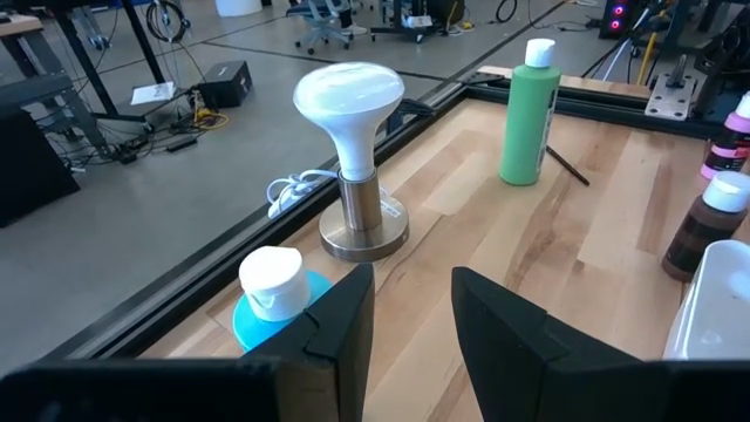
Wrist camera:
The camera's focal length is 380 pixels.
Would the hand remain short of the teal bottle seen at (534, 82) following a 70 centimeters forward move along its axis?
no

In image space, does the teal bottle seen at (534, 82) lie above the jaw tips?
yes

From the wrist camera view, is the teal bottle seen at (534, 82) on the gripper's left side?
no

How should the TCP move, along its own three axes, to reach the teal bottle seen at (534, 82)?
right by 15.0 centimeters; up by 5.0 centimeters; forward by 31.7 centimeters

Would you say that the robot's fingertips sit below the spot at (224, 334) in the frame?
no

